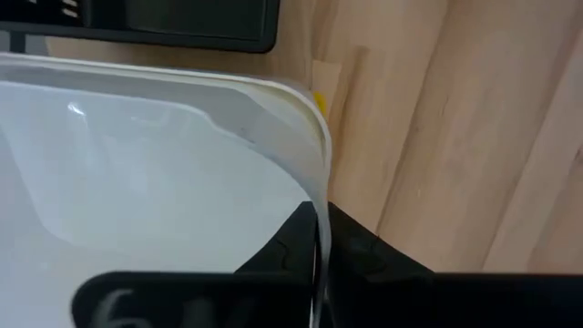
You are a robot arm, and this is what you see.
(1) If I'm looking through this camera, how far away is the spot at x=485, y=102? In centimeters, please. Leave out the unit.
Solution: 32.9
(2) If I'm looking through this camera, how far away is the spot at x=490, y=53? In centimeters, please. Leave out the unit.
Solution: 32.0
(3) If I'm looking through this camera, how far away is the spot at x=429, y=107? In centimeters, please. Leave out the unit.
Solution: 33.5
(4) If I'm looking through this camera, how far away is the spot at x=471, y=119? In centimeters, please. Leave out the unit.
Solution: 33.4
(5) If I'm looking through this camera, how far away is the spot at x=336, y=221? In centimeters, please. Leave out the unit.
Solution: 8.6
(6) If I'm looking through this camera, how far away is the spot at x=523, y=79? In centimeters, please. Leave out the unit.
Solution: 32.2
